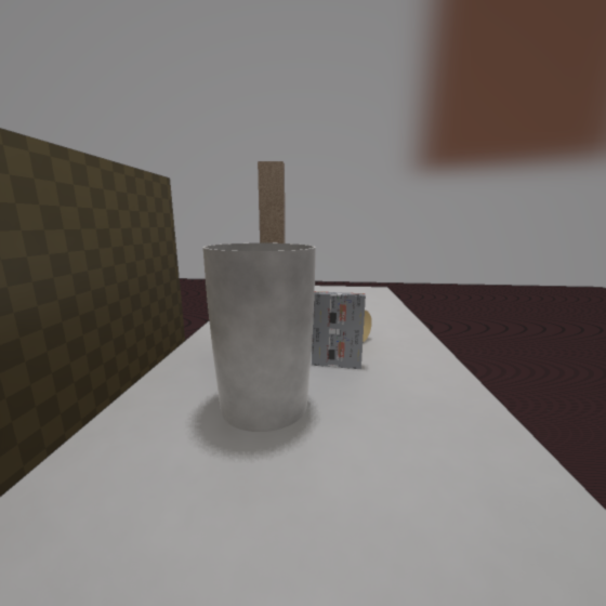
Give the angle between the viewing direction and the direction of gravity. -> Approximately 76 degrees.
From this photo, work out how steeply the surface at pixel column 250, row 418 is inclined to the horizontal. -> Approximately 86 degrees.
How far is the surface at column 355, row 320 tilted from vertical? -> Approximately 0 degrees.
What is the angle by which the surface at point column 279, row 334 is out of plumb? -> Approximately 2 degrees.
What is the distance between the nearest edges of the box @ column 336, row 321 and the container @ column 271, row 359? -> Approximately 77mm.
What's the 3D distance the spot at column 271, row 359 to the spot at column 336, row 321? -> Approximately 207mm.
